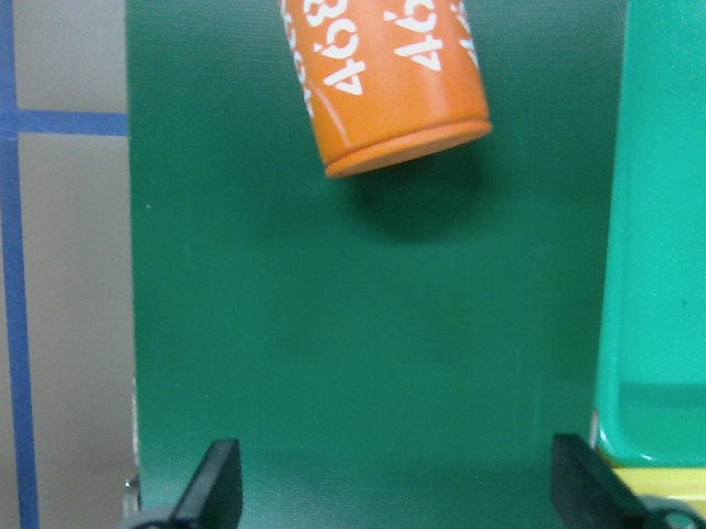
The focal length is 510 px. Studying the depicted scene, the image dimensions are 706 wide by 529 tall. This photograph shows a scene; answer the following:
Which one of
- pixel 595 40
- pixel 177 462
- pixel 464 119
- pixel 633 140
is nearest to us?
pixel 464 119

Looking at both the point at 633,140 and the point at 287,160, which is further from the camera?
the point at 633,140

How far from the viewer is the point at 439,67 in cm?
12.7

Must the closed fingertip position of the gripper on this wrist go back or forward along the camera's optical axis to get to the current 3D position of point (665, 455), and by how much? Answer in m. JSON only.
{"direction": "forward", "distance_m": 0.055}

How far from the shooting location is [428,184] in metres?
0.159

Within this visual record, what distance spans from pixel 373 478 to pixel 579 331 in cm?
8.4

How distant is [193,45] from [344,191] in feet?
0.210

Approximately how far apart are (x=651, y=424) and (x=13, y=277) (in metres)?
0.302

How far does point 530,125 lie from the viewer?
0.508 feet

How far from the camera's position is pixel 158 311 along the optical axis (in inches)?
6.57

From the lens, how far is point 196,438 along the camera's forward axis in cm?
17.3

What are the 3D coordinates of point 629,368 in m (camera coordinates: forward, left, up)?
(0.233, -0.124, -0.049)

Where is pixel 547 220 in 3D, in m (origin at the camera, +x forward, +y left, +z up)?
(0.158, -0.058, 0.013)

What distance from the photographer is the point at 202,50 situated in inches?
6.14

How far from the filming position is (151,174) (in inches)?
6.35

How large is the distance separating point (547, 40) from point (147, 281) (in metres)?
0.145

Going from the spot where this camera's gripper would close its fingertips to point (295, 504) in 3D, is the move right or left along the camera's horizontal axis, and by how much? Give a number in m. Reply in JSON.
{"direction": "left", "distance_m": 0.033}

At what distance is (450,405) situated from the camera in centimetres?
16.8

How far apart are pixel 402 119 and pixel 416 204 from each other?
39 mm

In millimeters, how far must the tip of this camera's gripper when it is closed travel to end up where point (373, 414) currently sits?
15

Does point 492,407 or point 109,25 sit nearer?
point 492,407

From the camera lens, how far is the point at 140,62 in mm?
157

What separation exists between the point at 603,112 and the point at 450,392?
99 mm

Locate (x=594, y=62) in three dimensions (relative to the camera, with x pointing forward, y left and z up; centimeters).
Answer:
(15.1, -7.0, 5.9)

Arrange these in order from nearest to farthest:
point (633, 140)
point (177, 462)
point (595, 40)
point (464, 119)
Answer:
point (464, 119) → point (595, 40) → point (177, 462) → point (633, 140)

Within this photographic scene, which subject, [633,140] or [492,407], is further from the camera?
[633,140]

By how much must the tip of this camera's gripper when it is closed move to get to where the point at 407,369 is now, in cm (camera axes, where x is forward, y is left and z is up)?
(0.7, -0.5, 2.4)
